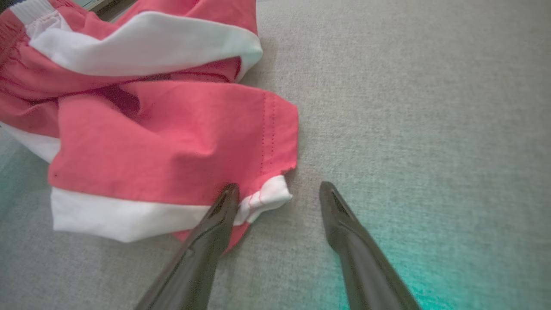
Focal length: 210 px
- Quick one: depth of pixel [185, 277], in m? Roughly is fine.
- Around 0.06 m
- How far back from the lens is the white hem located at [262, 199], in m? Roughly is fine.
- Around 0.10 m
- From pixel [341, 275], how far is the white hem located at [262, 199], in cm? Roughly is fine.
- Around 4 cm
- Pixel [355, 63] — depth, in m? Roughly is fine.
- Around 0.14 m
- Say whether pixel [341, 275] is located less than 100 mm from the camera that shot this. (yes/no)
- Yes
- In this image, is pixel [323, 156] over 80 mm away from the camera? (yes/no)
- Yes
